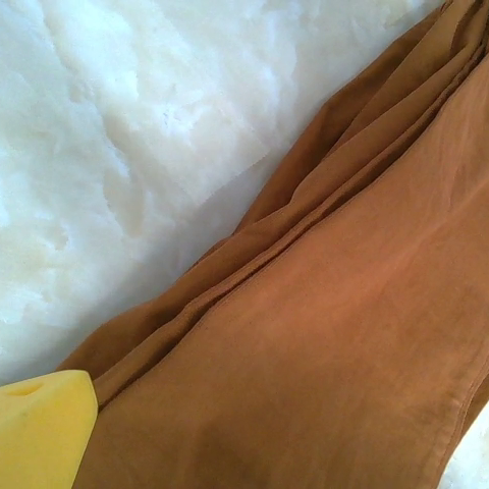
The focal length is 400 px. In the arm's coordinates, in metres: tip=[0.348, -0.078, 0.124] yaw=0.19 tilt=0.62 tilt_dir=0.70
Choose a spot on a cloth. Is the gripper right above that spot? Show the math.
Cloth: at (329, 350)
Spot straight below the gripper: (176, 294)
Error right in the picture ≈ 0.084 m
Error up in the picture ≈ -0.045 m
Picture right, in the arm's axes = (cos(yaw), sin(yaw)) = (cos(0.19), sin(0.19)) = (0.982, 0.189)
Picture up, in the arm's axes = (-sin(yaw), cos(yaw)) = (-0.189, 0.982)
Move = error right * picture right + error up * picture up = 0.084 * (0.982, 0.189) + (-0.045) * (-0.189, 0.982) = (0.091, -0.028) m
Goal = tip + move = (0.348, -0.078) + (0.091, -0.028) = (0.439, -0.106) m
Distance to move = sqrt(0.091^2 + (-0.028)^2) = 0.095 m
Lined up (within 0.02 m)? 0.095 >= 0.02, so no
